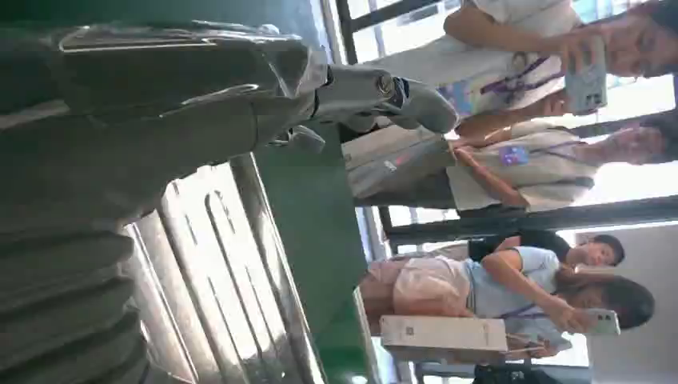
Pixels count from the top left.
pixel (509, 29) depth:
86.4 cm
pixel (494, 87)/pixel (590, 103) closer to camera:
Pixel (590, 103)
measured depth of pixel (555, 25):
86.7 cm
